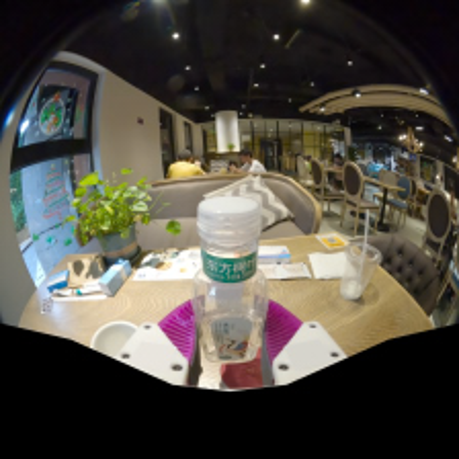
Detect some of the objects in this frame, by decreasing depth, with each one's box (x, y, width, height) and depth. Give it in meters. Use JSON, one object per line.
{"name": "white cylindrical lamp", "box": [215, 111, 25, 43], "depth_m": 4.500}
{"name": "round back chair", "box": [297, 156, 12, 24], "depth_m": 3.494}
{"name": "round back chair", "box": [311, 158, 13, 28], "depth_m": 2.482}
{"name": "round back chair", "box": [342, 162, 23, 39], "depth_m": 1.867}
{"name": "grey sofa", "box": [137, 174, 185, 76], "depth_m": 1.413}
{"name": "zigzag patterned pillow", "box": [203, 176, 90, 54], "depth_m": 1.205}
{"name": "yellow card", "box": [316, 234, 32, 14], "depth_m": 0.552}
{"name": "white paper sheet", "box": [133, 250, 68, 31], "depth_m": 0.479}
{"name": "white paper sheet", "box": [258, 262, 53, 19], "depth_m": 0.432}
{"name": "white paper sheet", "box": [309, 252, 37, 27], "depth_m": 0.424}
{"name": "potted green plant", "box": [64, 172, 116, 92], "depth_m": 0.386}
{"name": "blue tissue pack", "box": [98, 260, 33, 37], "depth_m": 0.383}
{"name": "clear plastic cup", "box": [340, 242, 41, 57], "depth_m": 0.271}
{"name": "white bowl", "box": [90, 322, 47, 35], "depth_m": 0.169}

